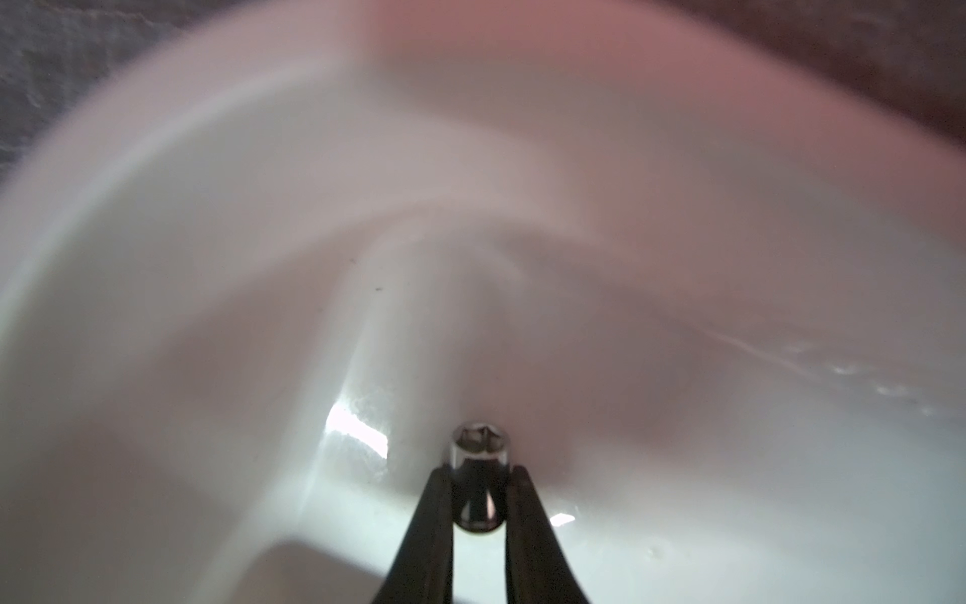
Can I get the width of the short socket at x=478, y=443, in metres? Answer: 0.014 metres.
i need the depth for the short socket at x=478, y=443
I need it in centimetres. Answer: 9.0 centimetres.
